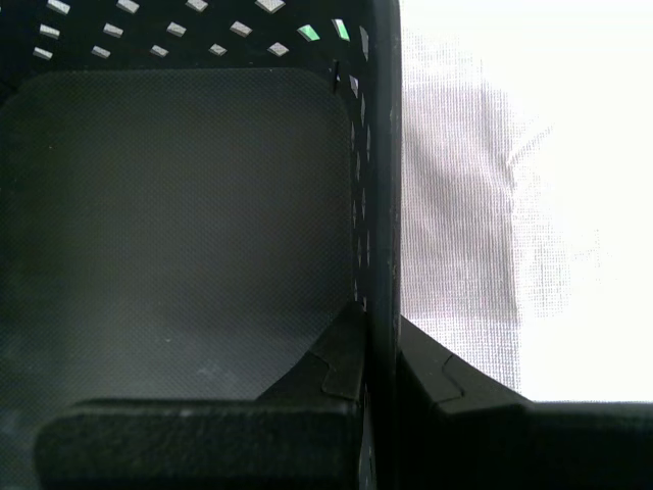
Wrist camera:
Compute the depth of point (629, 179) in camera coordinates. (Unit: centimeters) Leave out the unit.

13.5

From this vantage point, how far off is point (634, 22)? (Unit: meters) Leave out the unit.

0.137

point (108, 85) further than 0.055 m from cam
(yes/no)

Yes

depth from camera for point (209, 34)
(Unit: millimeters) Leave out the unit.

116

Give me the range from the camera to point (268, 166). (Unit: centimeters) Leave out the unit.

13.4

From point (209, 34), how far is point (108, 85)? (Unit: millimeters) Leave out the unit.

46

